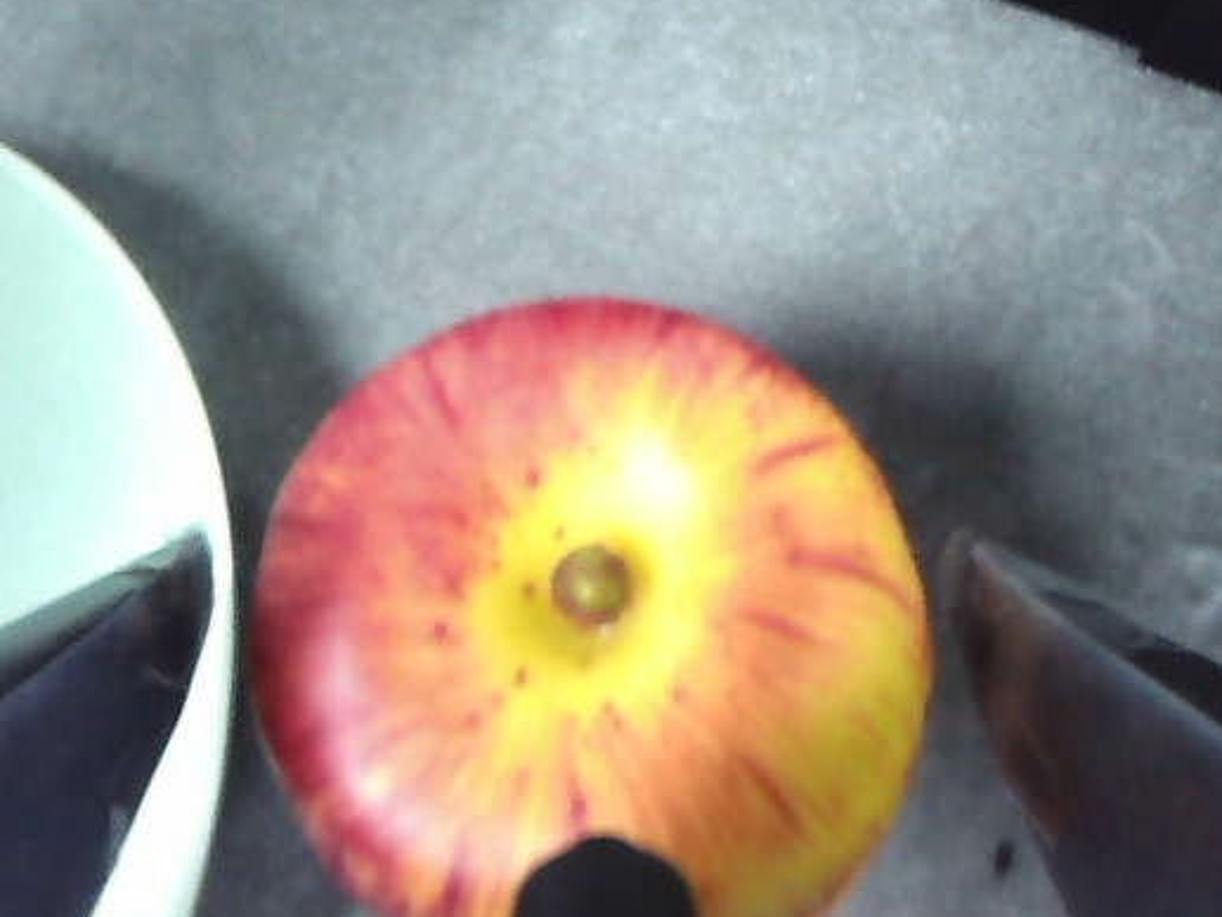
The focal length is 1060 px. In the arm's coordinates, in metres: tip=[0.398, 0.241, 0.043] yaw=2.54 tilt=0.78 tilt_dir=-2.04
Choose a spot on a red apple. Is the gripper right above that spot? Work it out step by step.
Red apple: pixel (757, 502)
Where the gripper would land: (585, 563)
Offset right in the picture ≈ 0.020 m
Offset up in the picture ≈ -0.003 m
Picture right, in the arm's axes = (cos(yaw), sin(yaw)) = (cos(2.54), sin(2.54)) = (-0.824, 0.566)
Picture up, in the arm's axes = (-sin(yaw), cos(yaw)) = (-0.566, -0.824)
Move = offset right × picture right + offset up × picture up = 0.020 × (-0.824, 0.566) + (-0.003) × (-0.566, -0.824) = (-0.015, 0.014) m
Goal = tip + move = (0.398, 0.241) + (-0.015, 0.014) = (0.383, 0.255) m
Length of the move = √((-0.015)² + 0.014²) = 0.021 m
Lined up (within 0.02 m)? 0.021 ≥ 0.02, so no
